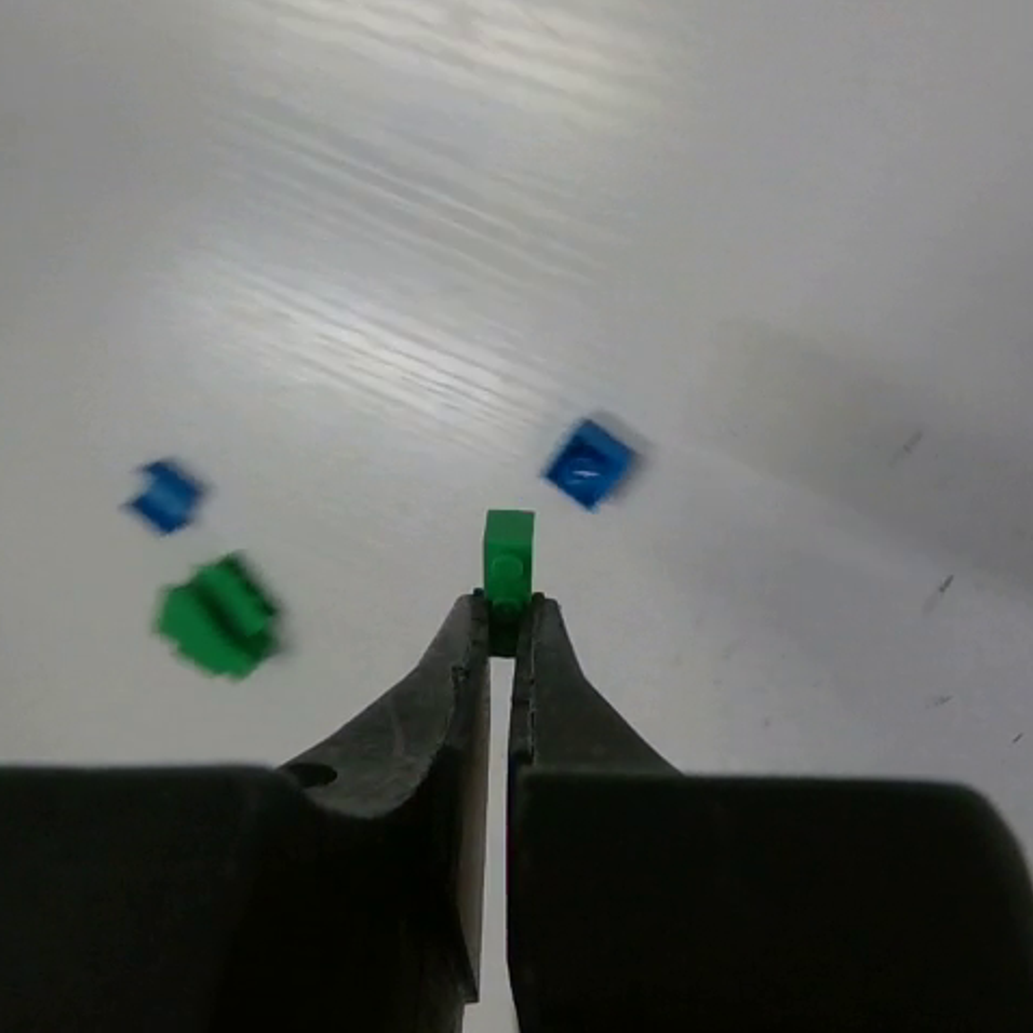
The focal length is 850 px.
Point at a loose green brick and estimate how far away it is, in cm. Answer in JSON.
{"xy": [219, 614], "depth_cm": 25.1}
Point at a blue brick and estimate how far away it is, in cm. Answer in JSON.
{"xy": [591, 463], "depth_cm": 20.4}
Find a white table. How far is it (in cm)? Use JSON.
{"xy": [871, 258], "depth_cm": 17.5}
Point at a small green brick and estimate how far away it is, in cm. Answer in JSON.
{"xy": [508, 554], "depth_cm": 13.4}
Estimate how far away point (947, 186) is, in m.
0.167
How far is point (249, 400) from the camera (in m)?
0.231
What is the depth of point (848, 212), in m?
0.174
